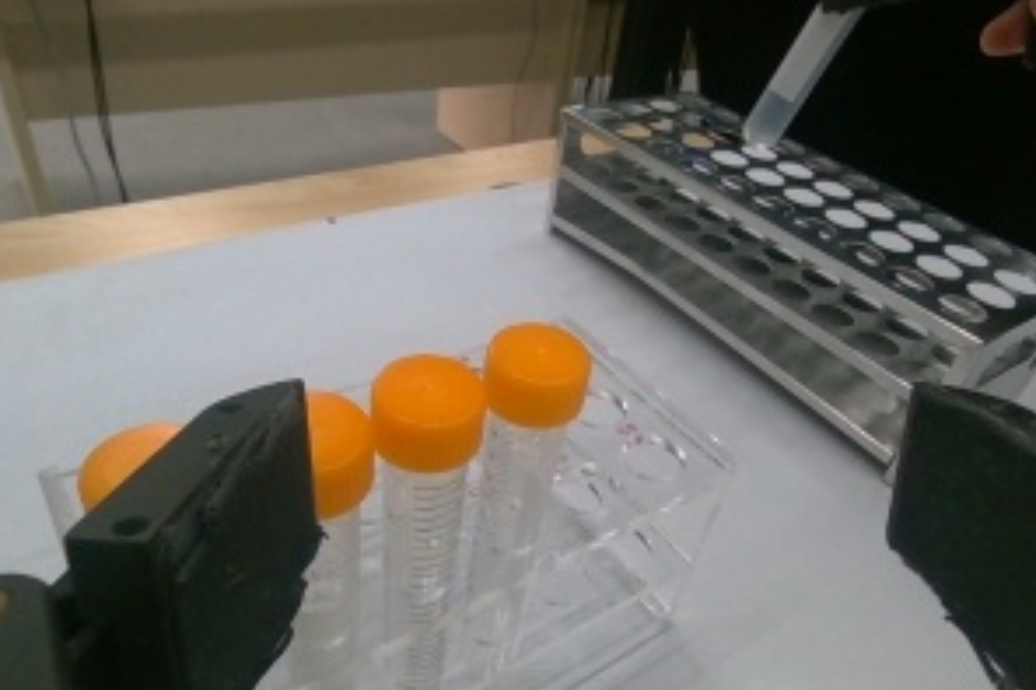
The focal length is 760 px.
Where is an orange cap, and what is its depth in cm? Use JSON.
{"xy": [428, 387], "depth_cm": 13.6}
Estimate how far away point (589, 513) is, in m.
0.19
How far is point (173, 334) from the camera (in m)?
0.33
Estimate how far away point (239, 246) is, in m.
0.40
